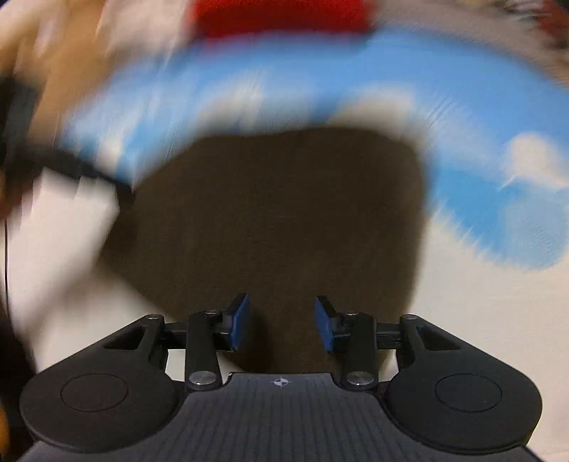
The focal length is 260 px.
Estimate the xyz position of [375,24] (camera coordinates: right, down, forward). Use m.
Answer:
(0.322, -0.753, 0.639)

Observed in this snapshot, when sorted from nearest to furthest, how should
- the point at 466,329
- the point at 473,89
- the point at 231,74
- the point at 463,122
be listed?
the point at 466,329, the point at 463,122, the point at 473,89, the point at 231,74

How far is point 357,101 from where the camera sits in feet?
1.214

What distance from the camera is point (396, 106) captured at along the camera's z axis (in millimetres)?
350

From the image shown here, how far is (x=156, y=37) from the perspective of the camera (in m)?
0.668

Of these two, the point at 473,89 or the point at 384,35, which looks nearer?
the point at 473,89

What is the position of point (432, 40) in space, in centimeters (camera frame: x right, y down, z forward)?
(45.9, -61.9, 53.2)

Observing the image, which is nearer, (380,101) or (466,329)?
(466,329)

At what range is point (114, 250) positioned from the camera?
0.292m

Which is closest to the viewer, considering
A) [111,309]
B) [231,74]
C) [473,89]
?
[111,309]

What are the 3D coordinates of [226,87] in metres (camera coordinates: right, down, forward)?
(-0.118, -0.325, 0.481)

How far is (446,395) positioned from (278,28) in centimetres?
88.0

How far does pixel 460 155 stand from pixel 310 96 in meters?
0.260

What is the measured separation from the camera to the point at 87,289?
276 mm

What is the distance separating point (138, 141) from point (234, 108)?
0.202 metres

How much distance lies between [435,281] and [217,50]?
0.870m

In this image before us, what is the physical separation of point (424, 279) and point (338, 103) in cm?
30.4

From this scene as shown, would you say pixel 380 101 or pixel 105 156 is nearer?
pixel 380 101

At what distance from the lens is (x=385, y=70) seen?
427 millimetres

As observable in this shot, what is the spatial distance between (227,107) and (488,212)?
43.8 cm

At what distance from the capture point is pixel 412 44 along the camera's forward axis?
0.512 meters

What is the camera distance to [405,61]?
1.471 ft

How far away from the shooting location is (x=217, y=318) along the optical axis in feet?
0.320
